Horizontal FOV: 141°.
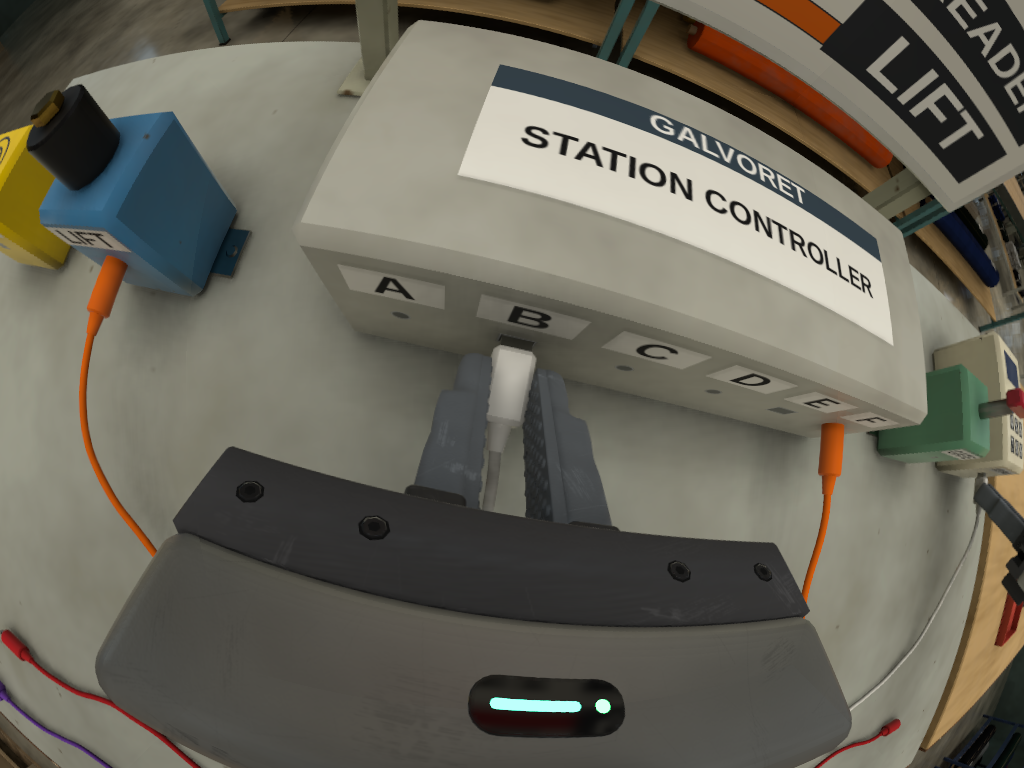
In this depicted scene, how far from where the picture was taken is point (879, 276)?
14.1 centimetres

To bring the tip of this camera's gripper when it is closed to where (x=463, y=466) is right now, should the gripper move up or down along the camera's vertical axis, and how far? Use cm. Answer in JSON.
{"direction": "down", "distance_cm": 1.8}

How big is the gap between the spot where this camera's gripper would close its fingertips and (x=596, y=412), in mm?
69

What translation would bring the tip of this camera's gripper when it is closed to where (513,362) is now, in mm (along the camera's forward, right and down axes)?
(-4, 2, -8)

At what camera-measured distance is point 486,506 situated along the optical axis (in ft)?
0.48

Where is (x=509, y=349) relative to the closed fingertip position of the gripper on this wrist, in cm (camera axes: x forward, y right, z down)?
(-0.3, 0.1, -1.3)

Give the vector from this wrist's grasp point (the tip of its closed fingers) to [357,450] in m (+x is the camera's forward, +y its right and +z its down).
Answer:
(0.030, -0.070, 0.031)

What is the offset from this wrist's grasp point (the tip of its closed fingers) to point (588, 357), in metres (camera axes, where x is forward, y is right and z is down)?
(0.007, 0.031, -0.011)

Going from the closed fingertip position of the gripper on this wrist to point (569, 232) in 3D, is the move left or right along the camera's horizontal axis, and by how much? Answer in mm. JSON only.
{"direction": "right", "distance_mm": 18}

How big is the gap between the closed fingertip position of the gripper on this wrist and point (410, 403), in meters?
0.06

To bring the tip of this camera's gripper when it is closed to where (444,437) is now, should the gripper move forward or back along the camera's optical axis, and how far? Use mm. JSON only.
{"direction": "back", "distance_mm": 53}

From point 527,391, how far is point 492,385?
0.50 inches

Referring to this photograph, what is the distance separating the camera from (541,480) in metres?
0.10

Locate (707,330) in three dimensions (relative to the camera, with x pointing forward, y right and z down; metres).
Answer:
(0.117, 0.060, -0.016)

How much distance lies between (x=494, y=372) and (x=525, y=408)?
17mm

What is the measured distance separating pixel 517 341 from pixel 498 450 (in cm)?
4.1

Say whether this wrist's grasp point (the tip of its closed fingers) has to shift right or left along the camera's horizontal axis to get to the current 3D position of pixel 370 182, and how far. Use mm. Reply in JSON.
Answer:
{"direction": "left", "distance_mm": 40}

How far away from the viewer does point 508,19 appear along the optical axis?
1.13 m

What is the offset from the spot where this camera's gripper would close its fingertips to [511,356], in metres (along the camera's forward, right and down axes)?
(-0.004, 0.001, -0.010)

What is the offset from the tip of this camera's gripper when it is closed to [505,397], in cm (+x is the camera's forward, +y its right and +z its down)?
(-0.7, -0.1, 0.4)
